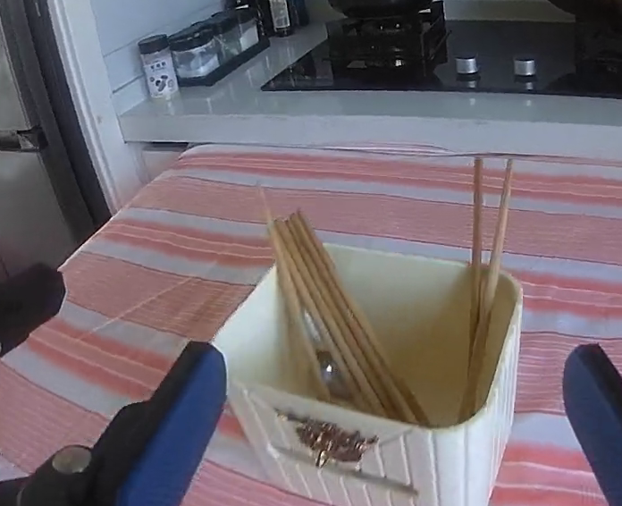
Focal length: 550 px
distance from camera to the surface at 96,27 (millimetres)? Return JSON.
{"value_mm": 814}
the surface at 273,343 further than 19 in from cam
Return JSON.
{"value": false}
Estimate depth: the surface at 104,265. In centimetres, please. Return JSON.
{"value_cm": 62.3}
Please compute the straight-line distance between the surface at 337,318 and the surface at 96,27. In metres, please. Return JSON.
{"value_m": 0.723}
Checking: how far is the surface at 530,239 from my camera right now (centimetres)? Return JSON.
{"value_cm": 52.8}
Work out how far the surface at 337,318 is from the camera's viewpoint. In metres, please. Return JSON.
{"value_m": 0.355}
